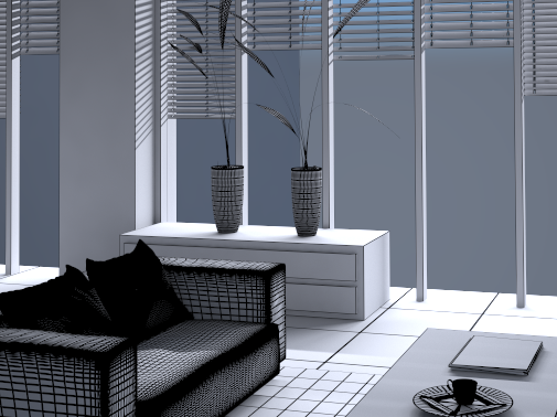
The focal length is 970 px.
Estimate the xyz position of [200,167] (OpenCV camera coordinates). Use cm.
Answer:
(-134, -73, 1704)

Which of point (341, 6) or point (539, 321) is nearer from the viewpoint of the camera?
point (539, 321)

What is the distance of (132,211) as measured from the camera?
6.92 metres

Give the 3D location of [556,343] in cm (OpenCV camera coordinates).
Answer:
(113, 55, 400)

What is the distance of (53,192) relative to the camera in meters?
14.2

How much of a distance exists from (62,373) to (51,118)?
1091 cm

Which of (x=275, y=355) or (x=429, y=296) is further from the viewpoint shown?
(x=429, y=296)

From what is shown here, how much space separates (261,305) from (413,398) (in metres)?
1.59

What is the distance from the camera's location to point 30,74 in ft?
44.7

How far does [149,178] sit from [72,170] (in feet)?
1.77

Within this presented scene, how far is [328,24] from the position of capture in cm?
648

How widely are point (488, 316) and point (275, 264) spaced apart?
1.74m

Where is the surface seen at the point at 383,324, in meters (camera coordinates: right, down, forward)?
(0.63, 0.68, 5.93)

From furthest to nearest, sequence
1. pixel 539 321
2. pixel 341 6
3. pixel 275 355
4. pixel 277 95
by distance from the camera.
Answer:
1. pixel 277 95
2. pixel 341 6
3. pixel 539 321
4. pixel 275 355

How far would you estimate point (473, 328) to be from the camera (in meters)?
5.79

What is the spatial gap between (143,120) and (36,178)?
7386 millimetres

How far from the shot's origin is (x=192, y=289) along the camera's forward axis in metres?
4.94

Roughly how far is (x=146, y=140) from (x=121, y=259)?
2422 mm

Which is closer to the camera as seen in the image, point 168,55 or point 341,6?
point 341,6

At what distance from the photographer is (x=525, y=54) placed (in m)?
6.14

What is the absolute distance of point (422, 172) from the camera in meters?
6.39

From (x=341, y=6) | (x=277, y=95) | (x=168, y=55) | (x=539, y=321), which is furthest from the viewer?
(x=277, y=95)

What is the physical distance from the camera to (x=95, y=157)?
6.98 meters
